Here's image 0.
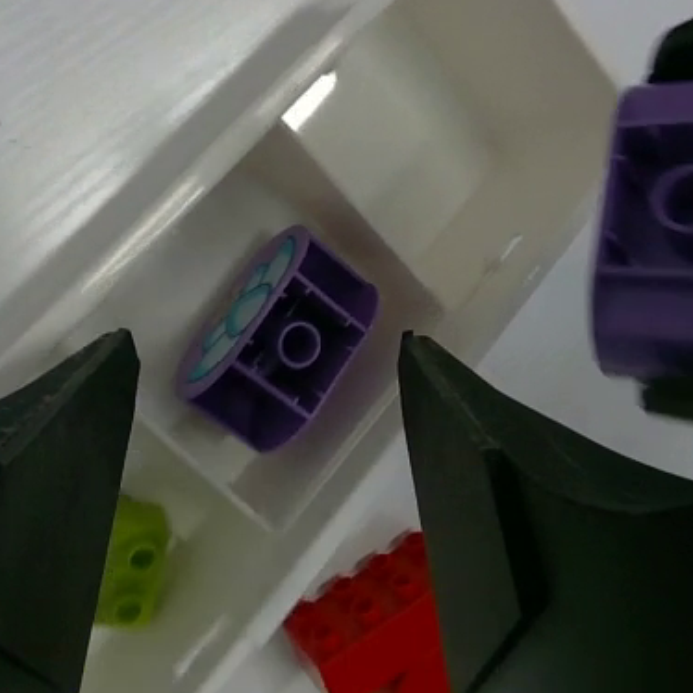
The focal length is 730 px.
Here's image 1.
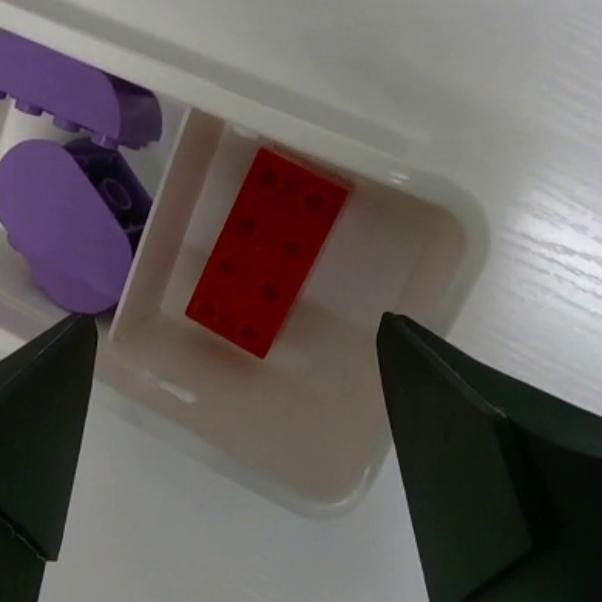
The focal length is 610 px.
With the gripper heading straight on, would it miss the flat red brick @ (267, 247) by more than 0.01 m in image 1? yes
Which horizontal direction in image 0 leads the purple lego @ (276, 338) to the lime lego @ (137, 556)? left
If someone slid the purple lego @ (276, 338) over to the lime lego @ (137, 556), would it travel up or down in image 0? down
